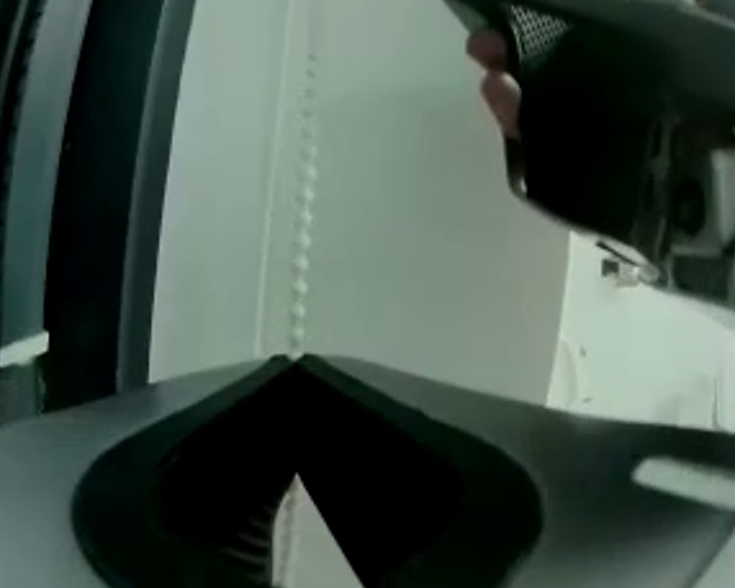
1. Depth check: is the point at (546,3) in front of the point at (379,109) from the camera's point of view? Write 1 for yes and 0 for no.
1
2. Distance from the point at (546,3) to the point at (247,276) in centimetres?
It's about 18.7 cm.
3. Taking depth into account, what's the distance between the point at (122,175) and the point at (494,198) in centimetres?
Straight line: 19.9 cm.
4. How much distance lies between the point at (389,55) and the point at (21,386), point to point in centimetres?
That's roughly 28.5 cm.
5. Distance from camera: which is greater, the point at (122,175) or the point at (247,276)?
That's the point at (247,276).
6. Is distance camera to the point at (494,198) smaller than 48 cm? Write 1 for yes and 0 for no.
1
